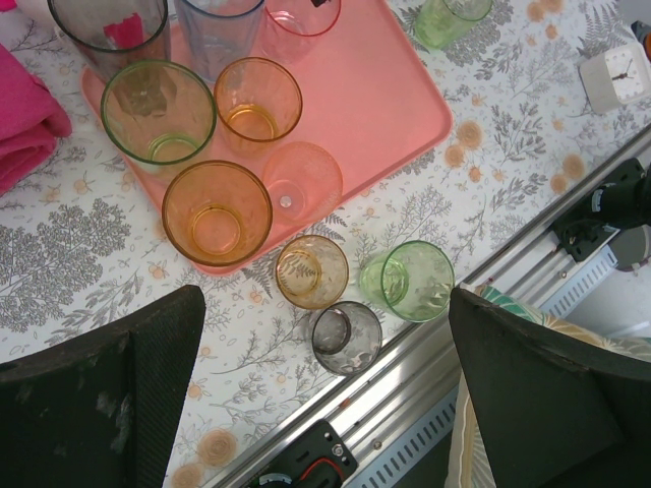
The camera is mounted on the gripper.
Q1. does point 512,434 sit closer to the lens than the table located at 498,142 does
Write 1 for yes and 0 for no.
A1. 1

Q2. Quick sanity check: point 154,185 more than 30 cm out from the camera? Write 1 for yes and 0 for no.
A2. 1

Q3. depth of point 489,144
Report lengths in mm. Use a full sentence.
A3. Point 489,144 is at a depth of 552 mm.

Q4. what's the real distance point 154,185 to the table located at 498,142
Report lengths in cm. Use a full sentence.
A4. The direct distance between point 154,185 and the table located at 498,142 works out to 45.5 cm.

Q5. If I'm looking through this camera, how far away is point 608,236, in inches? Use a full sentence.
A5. From the lens, point 608,236 is about 23.1 in away.

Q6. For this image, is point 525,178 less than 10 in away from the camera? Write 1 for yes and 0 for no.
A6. 0

